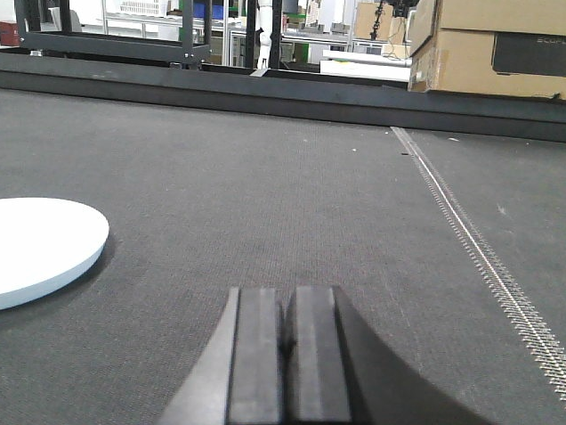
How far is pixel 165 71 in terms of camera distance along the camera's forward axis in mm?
962

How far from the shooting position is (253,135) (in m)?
0.831

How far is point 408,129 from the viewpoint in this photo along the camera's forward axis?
3.110ft

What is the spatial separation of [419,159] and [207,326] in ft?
1.790

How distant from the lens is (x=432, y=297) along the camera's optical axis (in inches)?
15.46

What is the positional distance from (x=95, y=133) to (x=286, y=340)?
0.764m

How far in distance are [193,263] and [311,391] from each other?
13.70 inches

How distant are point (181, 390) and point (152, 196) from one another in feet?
1.618

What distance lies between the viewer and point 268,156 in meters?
0.727

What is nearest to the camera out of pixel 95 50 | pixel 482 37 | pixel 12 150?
pixel 12 150

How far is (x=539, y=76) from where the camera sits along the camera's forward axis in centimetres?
87.4

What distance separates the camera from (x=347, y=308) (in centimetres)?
10.8

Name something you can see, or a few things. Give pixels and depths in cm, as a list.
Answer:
- plate (37,243): 40.4 cm

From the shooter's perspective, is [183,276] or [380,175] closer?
[183,276]

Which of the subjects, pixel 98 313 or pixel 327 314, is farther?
pixel 98 313

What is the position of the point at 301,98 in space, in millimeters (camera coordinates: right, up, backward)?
(40, 249, -952)

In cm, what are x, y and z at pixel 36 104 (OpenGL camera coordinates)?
(-50.4, 22.1, -90.1)

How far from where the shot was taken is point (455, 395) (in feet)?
0.964
